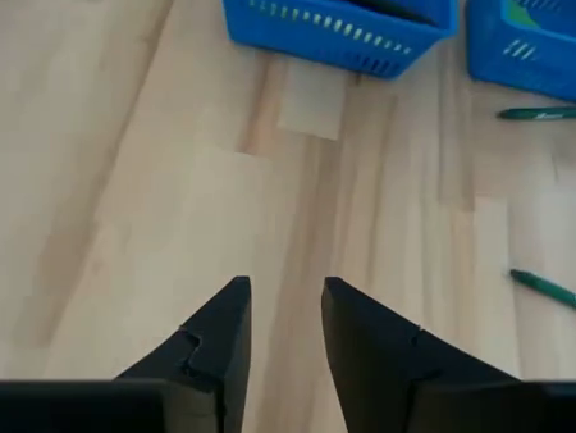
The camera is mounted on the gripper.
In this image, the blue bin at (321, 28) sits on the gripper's right.
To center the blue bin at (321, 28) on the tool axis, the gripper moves 0.035 m to the right and 0.078 m up.
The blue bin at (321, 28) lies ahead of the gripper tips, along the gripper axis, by 0.199 m.
